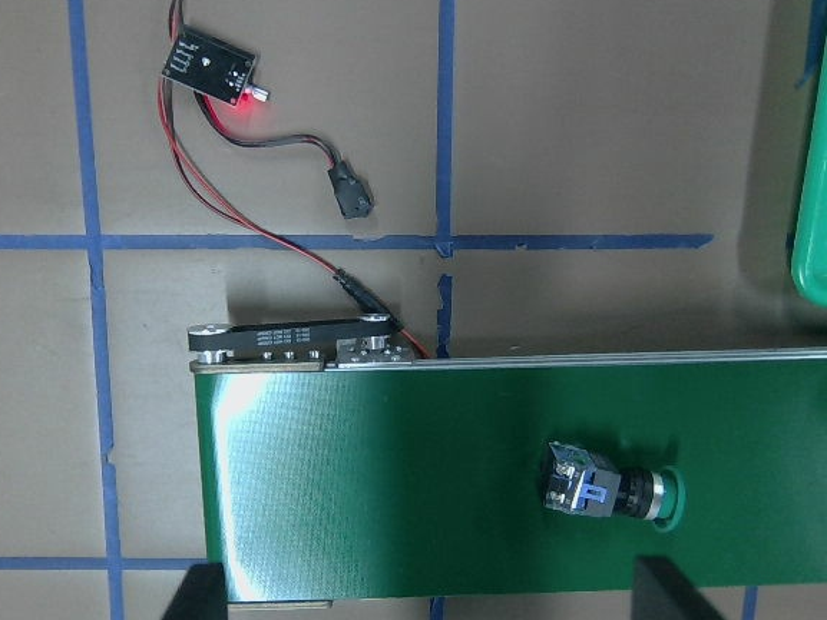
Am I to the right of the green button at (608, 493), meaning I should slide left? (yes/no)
No.
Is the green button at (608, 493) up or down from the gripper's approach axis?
You'd move down.
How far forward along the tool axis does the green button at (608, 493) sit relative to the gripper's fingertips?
That'd be 9.0 in.
